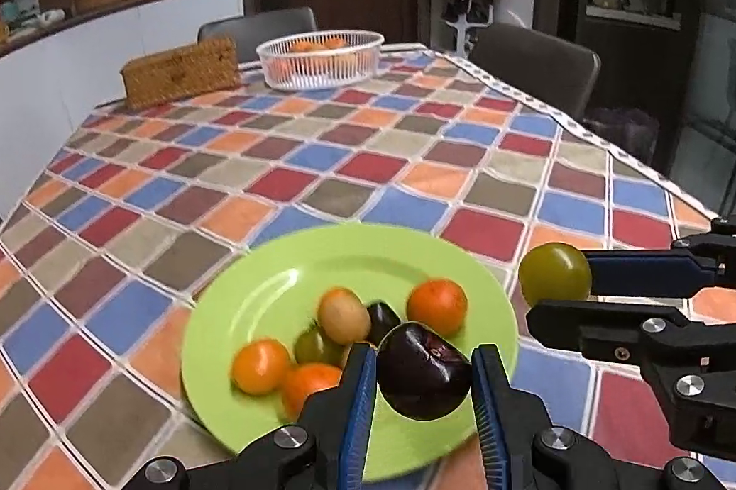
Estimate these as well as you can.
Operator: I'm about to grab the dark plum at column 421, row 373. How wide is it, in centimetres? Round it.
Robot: 3 cm.
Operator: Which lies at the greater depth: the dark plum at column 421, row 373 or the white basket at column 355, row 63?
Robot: The white basket.
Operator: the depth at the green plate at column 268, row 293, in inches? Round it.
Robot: 12 in.
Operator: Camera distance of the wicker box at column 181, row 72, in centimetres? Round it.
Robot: 74 cm.
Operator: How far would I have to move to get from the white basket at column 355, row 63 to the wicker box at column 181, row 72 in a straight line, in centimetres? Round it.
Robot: 36 cm.
